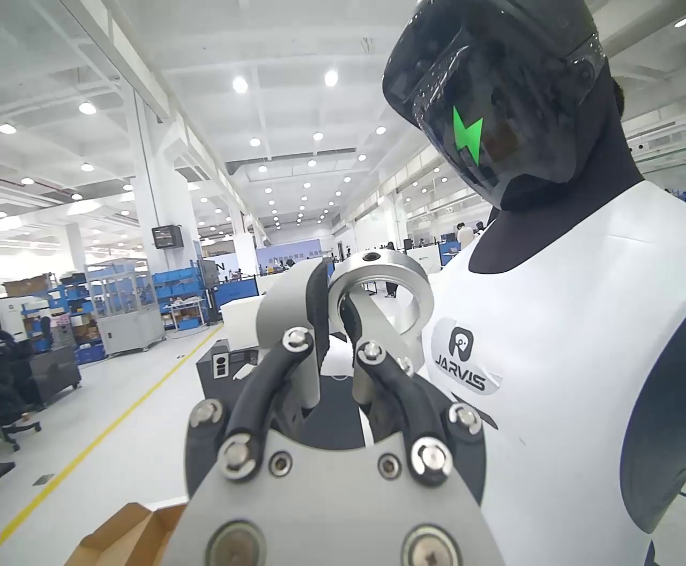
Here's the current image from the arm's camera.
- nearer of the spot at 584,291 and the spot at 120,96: The spot at 584,291.
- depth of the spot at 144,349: 5.3 meters.
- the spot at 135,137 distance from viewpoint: 4.4 meters.
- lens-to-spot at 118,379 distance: 3.7 meters.
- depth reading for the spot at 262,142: 6.5 meters.
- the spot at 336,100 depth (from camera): 5.5 meters.
